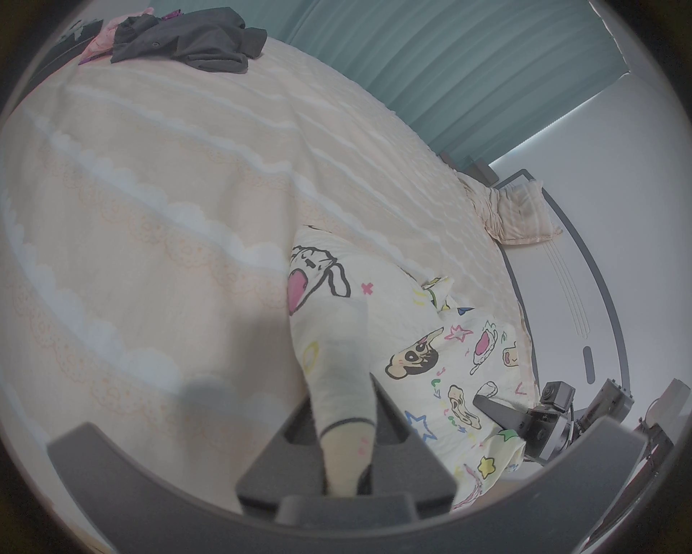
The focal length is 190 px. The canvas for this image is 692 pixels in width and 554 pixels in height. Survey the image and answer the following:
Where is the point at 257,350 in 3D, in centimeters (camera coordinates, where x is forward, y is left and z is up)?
(8.5, 4.4, -3.6)

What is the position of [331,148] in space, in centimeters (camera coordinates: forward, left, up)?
(20.2, 1.6, 15.9)

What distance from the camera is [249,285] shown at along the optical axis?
0.311 feet

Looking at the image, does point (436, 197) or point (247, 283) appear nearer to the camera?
point (247, 283)

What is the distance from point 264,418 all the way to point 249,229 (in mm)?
105

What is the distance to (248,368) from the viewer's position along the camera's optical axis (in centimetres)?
7.9

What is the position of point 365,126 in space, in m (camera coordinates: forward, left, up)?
(0.326, -0.042, 0.316)

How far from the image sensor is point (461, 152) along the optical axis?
1.22 metres

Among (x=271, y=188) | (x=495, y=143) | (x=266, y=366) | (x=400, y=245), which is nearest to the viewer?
(x=266, y=366)

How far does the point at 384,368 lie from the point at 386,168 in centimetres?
29.2

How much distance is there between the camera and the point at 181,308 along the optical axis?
0.229 feet

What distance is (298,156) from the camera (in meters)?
0.16

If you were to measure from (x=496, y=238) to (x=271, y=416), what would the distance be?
1210 mm

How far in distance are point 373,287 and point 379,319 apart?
0.72 inches

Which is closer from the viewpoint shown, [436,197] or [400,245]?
[400,245]

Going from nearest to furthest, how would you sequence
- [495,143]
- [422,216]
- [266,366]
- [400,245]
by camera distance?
[266,366] → [400,245] → [422,216] → [495,143]

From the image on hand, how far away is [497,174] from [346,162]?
1.61 meters

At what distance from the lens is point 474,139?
3.552ft

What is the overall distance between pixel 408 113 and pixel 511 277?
1238 millimetres

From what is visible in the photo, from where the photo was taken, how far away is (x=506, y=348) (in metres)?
0.17

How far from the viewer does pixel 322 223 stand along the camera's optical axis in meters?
0.14

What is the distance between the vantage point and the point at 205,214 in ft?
0.30

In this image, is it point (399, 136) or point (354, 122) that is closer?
point (354, 122)
